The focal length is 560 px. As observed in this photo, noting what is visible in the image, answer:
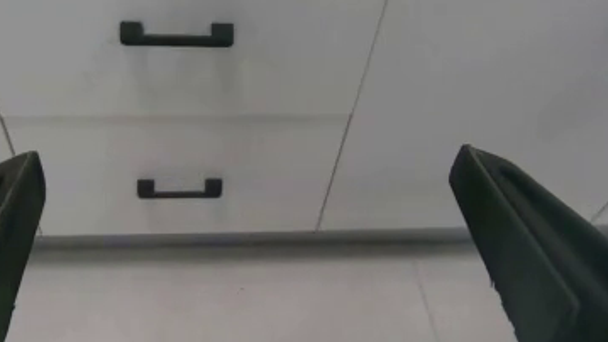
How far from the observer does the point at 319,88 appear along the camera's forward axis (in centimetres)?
56.5

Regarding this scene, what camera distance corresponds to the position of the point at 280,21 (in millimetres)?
498

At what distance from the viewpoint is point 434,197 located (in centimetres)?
73.6

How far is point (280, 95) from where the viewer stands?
0.563 metres

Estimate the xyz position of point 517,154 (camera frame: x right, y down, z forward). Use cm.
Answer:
(24.8, -1.8, 70.4)

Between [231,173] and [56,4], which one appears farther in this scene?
[231,173]

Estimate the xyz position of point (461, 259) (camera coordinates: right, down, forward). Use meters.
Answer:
(0.236, 0.138, 0.893)

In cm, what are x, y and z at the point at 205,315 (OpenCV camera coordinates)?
(-13.6, 19.9, 73.9)

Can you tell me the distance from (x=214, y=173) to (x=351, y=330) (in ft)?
1.016

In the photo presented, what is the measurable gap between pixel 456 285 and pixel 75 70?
0.629 meters

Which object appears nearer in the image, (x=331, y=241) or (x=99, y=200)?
(x=99, y=200)

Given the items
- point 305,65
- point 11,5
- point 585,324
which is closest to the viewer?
point 585,324

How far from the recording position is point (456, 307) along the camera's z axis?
2.738 feet

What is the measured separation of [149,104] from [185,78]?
0.047m

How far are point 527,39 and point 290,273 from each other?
0.432 m

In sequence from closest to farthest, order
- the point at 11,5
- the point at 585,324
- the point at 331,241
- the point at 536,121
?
the point at 585,324 → the point at 11,5 → the point at 536,121 → the point at 331,241

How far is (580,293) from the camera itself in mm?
98

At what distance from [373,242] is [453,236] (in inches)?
5.06

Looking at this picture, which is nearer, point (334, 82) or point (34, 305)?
point (334, 82)

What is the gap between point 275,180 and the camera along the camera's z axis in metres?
0.656

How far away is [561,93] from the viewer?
2.101ft

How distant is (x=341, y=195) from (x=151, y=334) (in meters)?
0.310

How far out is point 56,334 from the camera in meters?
0.678
